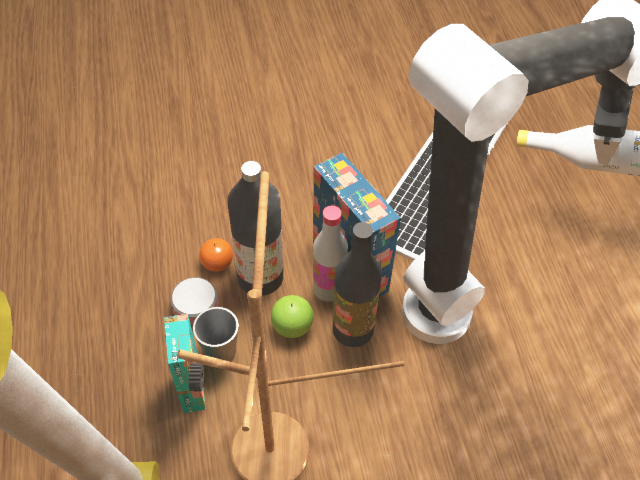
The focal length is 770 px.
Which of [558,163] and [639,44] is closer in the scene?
[639,44]

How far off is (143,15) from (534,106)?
97.7 cm

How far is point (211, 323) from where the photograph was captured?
1.34 metres

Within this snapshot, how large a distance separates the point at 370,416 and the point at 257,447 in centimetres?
19.8

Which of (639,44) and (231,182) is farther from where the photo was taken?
(231,182)

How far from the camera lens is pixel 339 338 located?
4.498 ft

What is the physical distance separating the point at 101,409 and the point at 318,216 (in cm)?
50.7

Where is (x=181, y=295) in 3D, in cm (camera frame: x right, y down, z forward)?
(-25.2, 10.1, 139.4)

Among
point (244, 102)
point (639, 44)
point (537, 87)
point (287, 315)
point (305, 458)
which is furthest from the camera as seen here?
point (244, 102)

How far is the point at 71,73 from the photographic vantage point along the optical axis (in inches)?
70.29

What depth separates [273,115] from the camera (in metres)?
1.71

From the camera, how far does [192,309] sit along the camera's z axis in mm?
1377

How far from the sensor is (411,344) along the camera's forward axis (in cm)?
138.1

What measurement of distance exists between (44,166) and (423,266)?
84.1cm

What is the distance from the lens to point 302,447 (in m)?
1.25

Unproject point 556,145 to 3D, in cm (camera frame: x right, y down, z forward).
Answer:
(41.4, -16.6, 134.4)

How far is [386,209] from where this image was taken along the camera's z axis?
1.27 metres

